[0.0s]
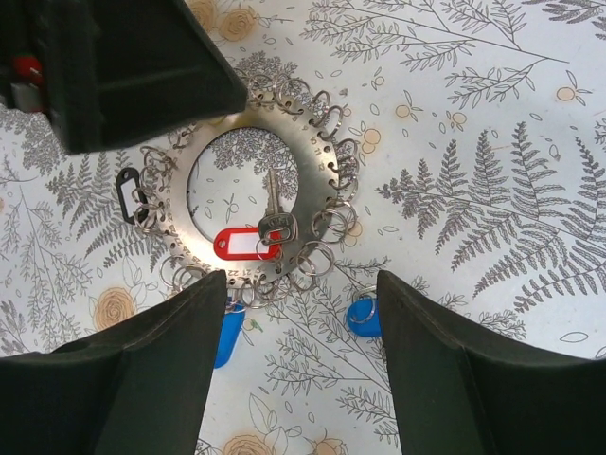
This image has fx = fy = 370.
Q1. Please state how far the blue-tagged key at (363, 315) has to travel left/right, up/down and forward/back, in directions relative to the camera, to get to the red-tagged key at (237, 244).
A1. left 3.1 inches, up 1.6 inches, forward 1.4 inches

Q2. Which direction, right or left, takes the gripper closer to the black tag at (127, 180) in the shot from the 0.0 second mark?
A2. left

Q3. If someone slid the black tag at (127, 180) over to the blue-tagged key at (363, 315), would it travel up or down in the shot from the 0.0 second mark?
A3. down

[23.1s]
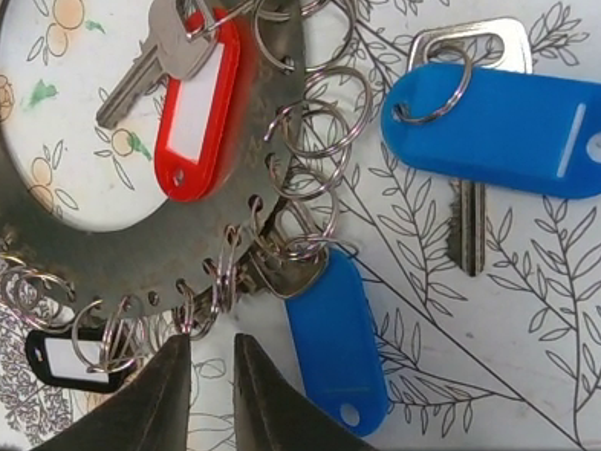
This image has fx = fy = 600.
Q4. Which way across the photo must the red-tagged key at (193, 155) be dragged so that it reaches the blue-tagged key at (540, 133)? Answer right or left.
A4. right

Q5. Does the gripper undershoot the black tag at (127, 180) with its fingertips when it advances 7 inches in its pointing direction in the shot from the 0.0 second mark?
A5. no

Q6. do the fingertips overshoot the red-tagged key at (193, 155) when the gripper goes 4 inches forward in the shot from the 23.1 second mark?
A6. yes

